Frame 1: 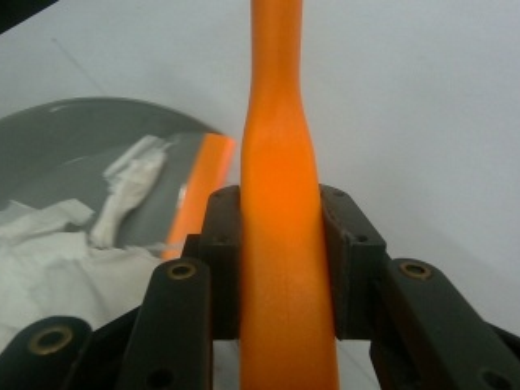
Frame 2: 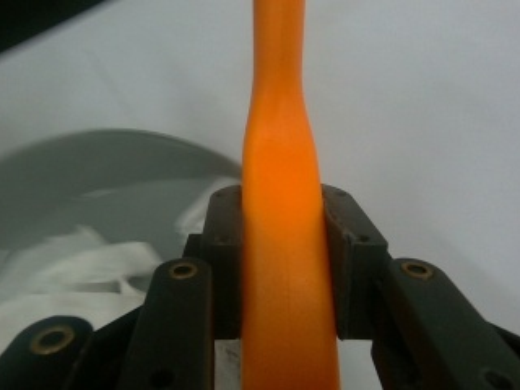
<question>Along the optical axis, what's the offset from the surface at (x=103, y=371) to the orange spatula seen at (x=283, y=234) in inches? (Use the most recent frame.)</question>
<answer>Depth-wise, the orange spatula seen at (x=283, y=234) exceeds the surface at (x=103, y=371) by 1.0 inches.</answer>
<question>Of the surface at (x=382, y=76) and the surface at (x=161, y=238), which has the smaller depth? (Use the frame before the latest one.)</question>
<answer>Depth-wise, of the surface at (x=382, y=76) and the surface at (x=161, y=238), the nearer is the surface at (x=161, y=238).</answer>
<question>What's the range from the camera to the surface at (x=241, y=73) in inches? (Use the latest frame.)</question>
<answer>The picture puts the surface at (x=241, y=73) at a depth of 8.9 inches.</answer>
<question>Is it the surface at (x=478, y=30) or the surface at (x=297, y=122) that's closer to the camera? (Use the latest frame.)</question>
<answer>Weighing the surface at (x=478, y=30) against the surface at (x=297, y=122) for camera distance, the nearer is the surface at (x=297, y=122).</answer>
